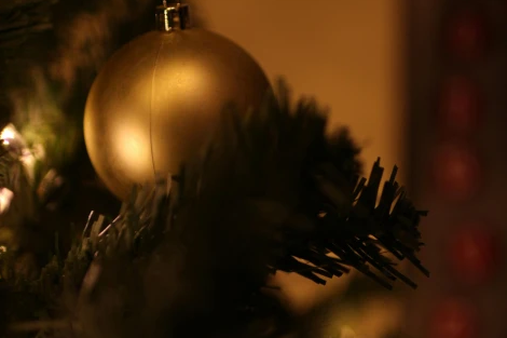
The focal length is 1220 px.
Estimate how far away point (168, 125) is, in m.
0.376
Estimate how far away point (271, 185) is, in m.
0.306
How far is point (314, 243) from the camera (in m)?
0.360
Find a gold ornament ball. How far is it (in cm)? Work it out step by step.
Position in the image: (164, 104)
Endpoints: (91, 160), (240, 48)
Size in pixels = sqrt((240 - 91)**2 + (160 - 48)**2) = 186 px
Physical size ~ 5.9 cm
Depth = focal length * physical size / size in pixels = 1220 * 5.9 / 186 = 38.7 cm
